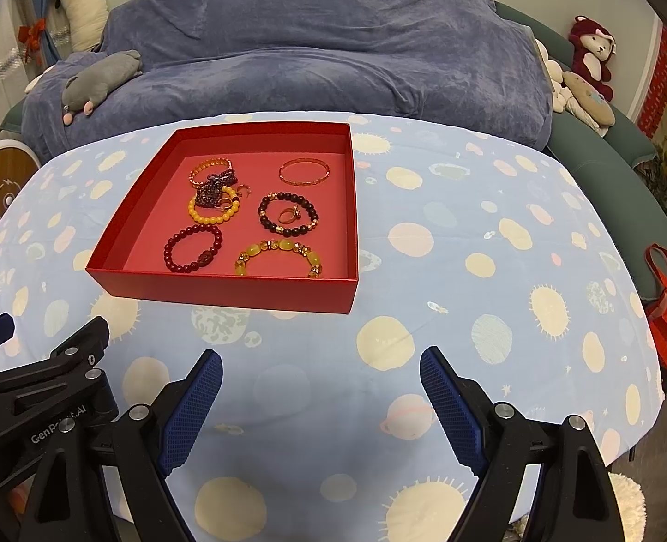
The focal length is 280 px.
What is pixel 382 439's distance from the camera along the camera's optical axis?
0.17 m

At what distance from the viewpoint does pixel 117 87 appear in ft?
2.49

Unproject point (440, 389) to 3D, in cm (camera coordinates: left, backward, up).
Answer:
(-4.0, -9.3, -4.3)

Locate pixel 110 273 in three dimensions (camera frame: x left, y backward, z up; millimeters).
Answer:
(187, -188, 0)

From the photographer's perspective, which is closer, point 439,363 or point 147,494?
point 147,494

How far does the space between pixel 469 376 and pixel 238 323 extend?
19.5cm

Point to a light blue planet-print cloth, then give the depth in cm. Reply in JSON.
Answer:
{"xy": [481, 268], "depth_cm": 27.0}

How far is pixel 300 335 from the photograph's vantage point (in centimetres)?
22.0

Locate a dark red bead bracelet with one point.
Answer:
[193,249]

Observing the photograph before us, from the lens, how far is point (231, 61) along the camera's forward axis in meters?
0.83

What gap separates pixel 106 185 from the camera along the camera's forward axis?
12.94 inches

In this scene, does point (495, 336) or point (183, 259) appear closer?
point (495, 336)

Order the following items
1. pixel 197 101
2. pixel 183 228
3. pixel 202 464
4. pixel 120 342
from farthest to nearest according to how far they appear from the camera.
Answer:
1. pixel 197 101
2. pixel 183 228
3. pixel 120 342
4. pixel 202 464

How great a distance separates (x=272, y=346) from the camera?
0.699 feet

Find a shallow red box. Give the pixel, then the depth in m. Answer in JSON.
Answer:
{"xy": [227, 293], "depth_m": 0.208}

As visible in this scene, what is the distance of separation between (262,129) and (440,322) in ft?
1.02

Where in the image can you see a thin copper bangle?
[304, 171]

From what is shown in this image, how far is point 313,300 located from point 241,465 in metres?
0.14

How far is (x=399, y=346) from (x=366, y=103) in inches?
32.47

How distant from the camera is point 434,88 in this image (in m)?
0.77

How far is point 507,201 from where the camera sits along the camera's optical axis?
343 mm
